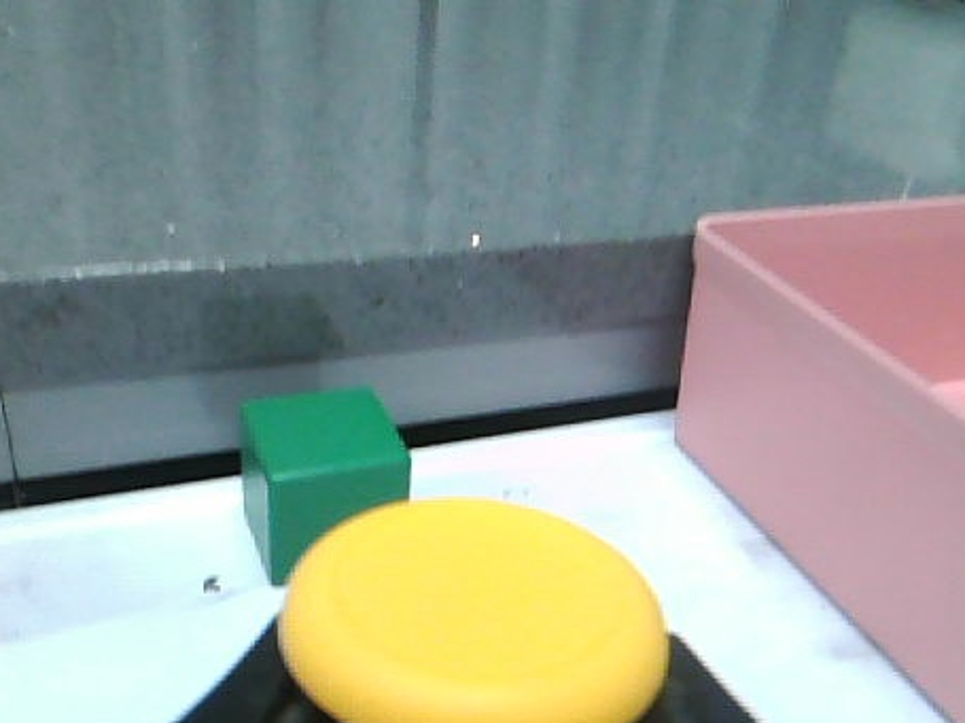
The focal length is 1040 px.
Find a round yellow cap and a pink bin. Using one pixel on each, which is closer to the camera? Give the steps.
Round yellow cap: at (469, 630), depth ≈ 10.0 cm
Pink bin: at (921, 391), depth ≈ 31.1 cm
Comparison: 10.0 < 31.1
Answer: round yellow cap
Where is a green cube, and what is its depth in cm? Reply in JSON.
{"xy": [323, 454], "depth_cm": 34.2}
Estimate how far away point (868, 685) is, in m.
0.34
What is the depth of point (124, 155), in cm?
42.1
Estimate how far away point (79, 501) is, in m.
0.38
